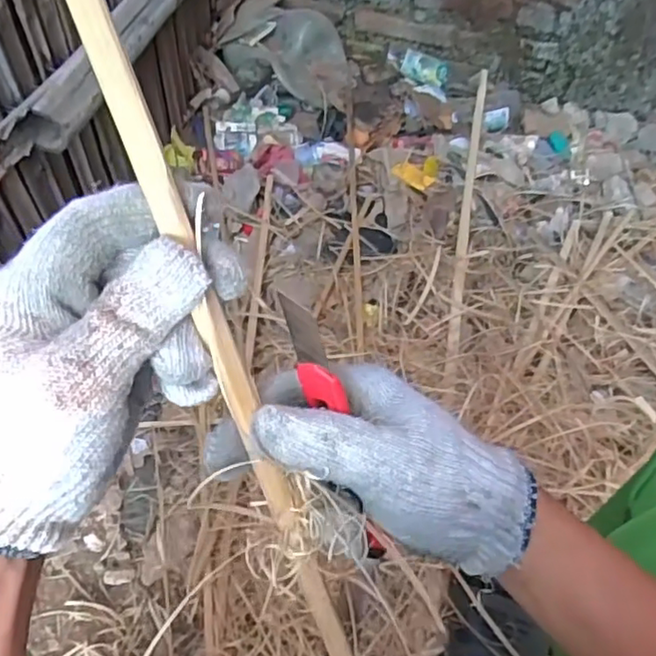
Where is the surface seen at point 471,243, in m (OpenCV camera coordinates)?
(0.252, -0.149, 1.092)

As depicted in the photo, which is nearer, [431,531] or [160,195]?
[160,195]

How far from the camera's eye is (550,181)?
1238mm

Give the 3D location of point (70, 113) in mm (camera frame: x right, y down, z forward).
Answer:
(-299, -249, 723)

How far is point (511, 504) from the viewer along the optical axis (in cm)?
29.2

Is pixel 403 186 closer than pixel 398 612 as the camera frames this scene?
No

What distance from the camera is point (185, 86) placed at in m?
1.204

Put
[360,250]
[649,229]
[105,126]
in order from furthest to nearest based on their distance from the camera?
[649,229] > [360,250] > [105,126]

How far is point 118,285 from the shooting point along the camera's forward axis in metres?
0.244

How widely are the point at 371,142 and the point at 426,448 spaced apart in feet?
3.416

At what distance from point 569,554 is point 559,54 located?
1.260 m

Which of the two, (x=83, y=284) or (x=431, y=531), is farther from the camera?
(x=431, y=531)

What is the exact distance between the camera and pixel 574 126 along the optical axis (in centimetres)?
131.9

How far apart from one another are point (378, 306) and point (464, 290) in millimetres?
146

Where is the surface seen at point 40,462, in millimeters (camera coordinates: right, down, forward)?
(-107, 50, 231)

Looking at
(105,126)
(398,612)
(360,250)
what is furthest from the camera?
(360,250)

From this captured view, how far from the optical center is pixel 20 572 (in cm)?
25.1

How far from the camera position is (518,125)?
1310 mm

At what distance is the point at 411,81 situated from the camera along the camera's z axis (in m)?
1.325

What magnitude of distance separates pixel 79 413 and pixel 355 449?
4.52 inches

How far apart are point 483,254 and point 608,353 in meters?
0.259

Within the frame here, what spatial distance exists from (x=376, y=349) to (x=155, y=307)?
71.9 cm

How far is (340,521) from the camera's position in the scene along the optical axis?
30.6 centimetres
